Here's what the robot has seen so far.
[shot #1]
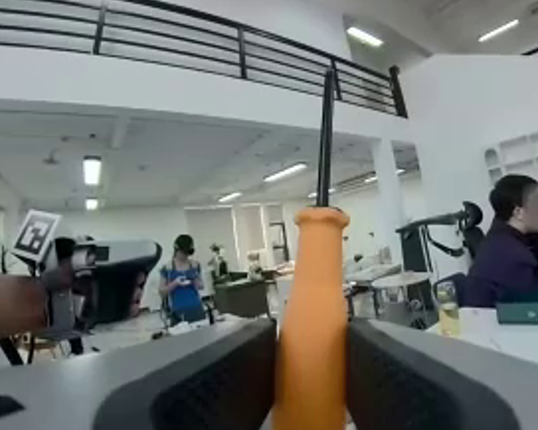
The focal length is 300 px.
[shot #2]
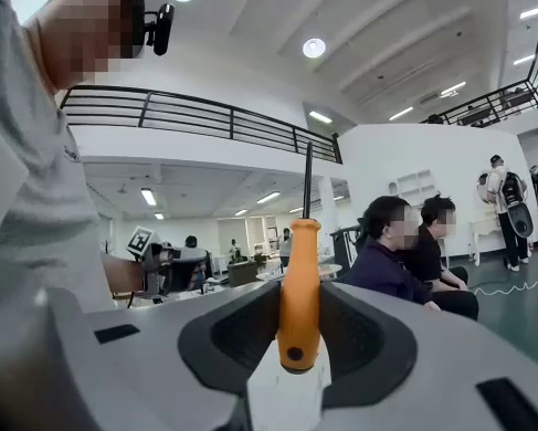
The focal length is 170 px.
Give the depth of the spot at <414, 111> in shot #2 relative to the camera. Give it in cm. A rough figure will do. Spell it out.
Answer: four hundred eighty-four centimetres
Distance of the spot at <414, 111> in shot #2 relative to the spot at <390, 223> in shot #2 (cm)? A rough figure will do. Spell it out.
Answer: eight hundred fifty-seven centimetres
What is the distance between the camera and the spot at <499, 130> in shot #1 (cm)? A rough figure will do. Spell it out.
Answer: three hundred eighteen centimetres
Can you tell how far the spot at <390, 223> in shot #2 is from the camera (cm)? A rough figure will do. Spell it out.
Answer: sixty-one centimetres
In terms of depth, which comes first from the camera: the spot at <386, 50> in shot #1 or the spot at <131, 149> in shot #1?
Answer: the spot at <131, 149> in shot #1
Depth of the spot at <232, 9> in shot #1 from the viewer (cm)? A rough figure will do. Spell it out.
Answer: three hundred twenty-four centimetres
